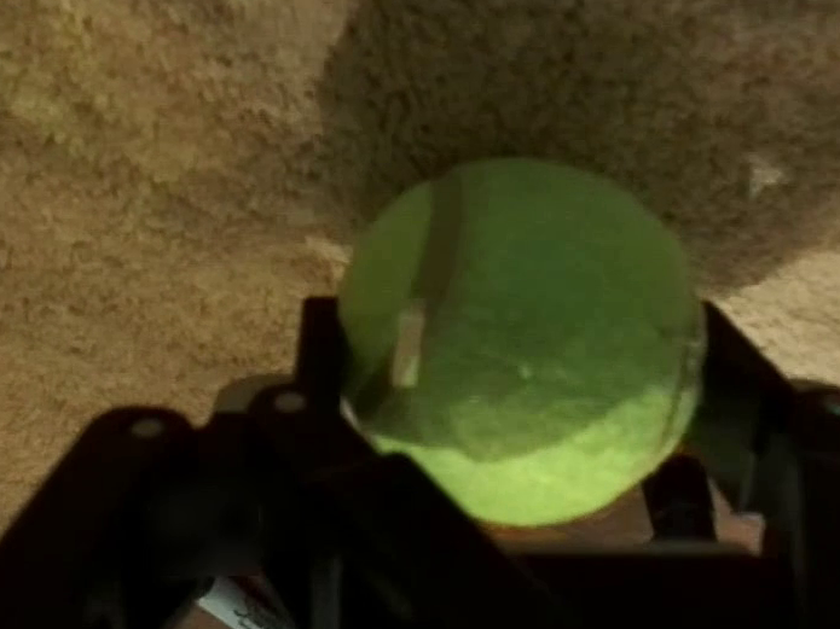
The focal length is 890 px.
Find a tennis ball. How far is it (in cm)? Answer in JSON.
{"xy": [519, 302], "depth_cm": 13.1}
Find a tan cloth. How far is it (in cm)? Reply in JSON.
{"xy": [13, 73], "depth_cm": 16.1}
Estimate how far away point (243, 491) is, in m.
0.116
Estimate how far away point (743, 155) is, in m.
0.159
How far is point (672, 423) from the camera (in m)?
0.135
